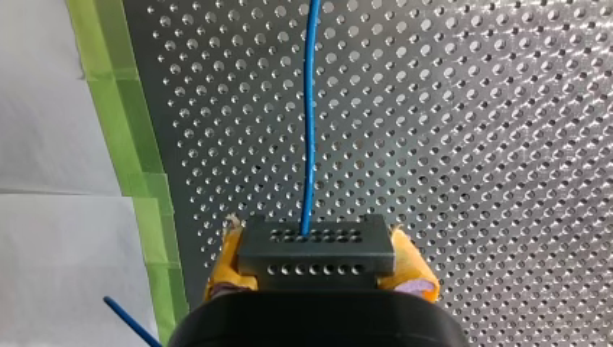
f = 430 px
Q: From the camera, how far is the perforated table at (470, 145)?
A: 401 millimeters
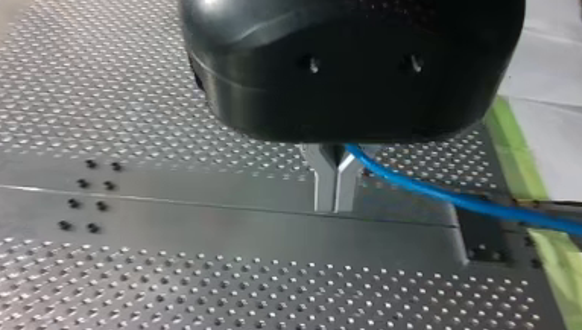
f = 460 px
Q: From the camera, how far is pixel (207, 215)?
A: 532 millimeters
